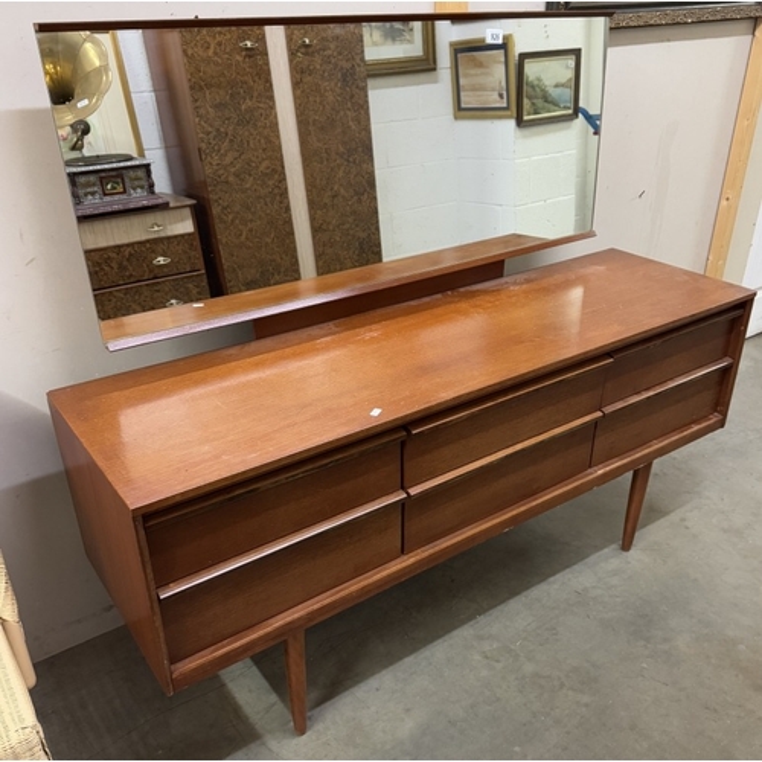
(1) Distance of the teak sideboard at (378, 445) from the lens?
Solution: 188.5 centimeters
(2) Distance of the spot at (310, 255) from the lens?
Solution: 225.0 centimeters
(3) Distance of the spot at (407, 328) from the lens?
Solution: 222.4 centimeters
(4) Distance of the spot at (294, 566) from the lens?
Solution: 189.5 centimeters
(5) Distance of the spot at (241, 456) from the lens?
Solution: 177.7 centimeters
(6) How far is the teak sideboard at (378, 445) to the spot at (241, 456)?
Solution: 25.4 centimeters
